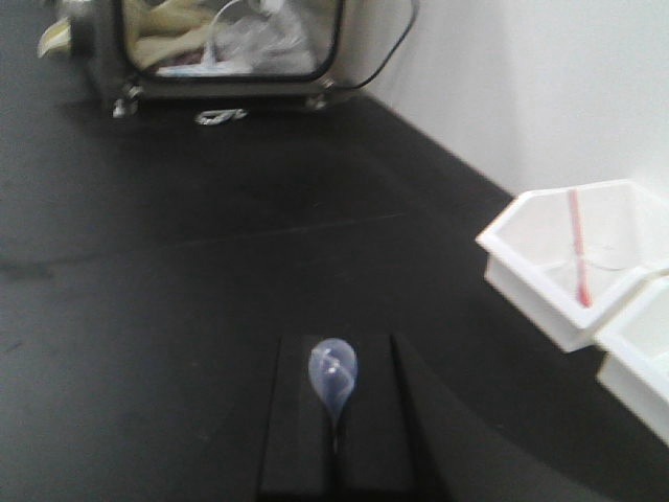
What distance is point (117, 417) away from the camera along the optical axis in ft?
1.316

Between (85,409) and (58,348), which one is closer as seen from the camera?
(85,409)

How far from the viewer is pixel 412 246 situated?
2.229 ft

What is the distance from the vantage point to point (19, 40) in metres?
1.146

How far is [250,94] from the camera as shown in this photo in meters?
0.958

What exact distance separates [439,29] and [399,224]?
1.445 feet

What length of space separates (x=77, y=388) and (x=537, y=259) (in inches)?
20.07

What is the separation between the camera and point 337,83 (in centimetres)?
105.0

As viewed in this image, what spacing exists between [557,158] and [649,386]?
407mm

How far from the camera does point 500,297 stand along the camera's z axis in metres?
0.612

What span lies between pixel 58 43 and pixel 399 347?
1.031m

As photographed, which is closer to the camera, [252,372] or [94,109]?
[252,372]

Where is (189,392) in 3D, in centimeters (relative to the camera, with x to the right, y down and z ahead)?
(-12.0, 13.1, 43.1)

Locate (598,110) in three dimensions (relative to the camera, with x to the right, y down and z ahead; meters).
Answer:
(0.358, -0.170, 0.704)

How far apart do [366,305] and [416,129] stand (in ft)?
1.952

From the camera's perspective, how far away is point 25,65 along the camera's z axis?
3.340 ft

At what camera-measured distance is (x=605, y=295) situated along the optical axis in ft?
1.642

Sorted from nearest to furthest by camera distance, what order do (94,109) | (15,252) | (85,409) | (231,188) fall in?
(85,409)
(15,252)
(231,188)
(94,109)

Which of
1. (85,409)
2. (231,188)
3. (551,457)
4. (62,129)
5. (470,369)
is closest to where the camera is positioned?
(85,409)

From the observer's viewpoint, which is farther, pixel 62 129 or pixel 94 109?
pixel 94 109

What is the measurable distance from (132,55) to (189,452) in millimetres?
669

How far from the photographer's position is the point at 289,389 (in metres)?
0.096

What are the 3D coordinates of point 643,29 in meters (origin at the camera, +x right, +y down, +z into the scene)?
(0.380, -0.254, 0.638)
